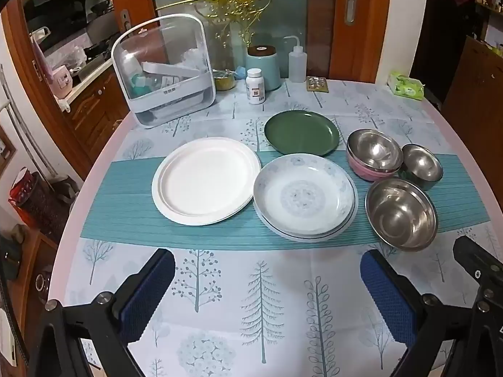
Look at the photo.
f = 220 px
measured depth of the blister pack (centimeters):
69.0
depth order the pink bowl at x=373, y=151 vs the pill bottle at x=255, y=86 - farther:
pill bottle
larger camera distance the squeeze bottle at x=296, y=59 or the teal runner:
squeeze bottle
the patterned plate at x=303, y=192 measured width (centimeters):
20.1
